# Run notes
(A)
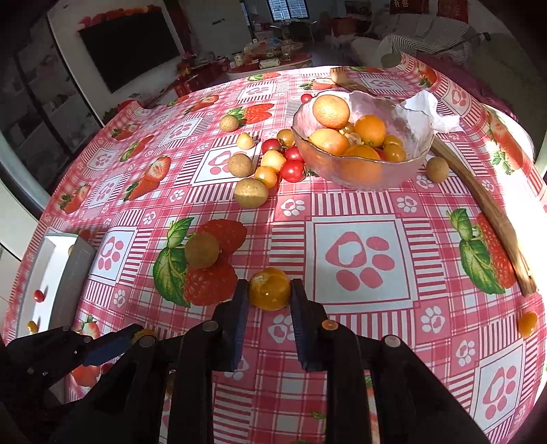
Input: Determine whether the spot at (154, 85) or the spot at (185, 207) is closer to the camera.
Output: The spot at (185, 207) is closest.
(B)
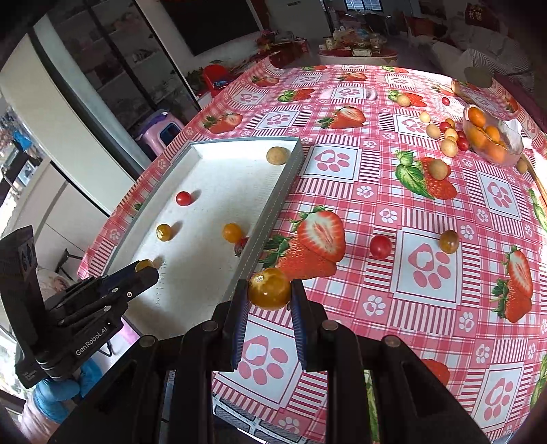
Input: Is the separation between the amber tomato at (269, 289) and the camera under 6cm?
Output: no
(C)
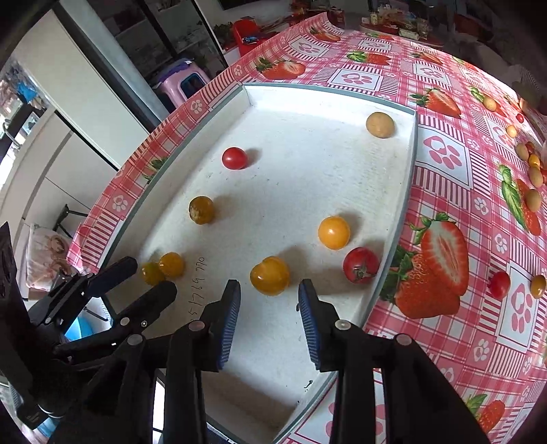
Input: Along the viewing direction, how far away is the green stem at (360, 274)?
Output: The depth is 11.3cm.
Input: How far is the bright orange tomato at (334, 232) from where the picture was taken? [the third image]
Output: Somewhere near 12.8cm.
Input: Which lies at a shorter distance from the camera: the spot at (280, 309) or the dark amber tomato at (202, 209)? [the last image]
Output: Going with the spot at (280, 309).
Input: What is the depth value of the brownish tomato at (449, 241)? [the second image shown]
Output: 13.8cm from the camera.
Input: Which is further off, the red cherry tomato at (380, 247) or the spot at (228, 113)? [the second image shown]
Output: The spot at (228, 113) is further away.
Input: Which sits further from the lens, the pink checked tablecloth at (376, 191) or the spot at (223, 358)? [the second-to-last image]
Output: The pink checked tablecloth at (376, 191), by depth.
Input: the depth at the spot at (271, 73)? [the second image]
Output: 53.1cm.
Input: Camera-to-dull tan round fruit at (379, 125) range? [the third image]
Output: 15.6cm.
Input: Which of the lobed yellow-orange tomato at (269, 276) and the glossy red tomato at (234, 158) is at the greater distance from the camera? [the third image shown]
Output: The glossy red tomato, I'd say.
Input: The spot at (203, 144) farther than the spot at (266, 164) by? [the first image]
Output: About 8.5cm.
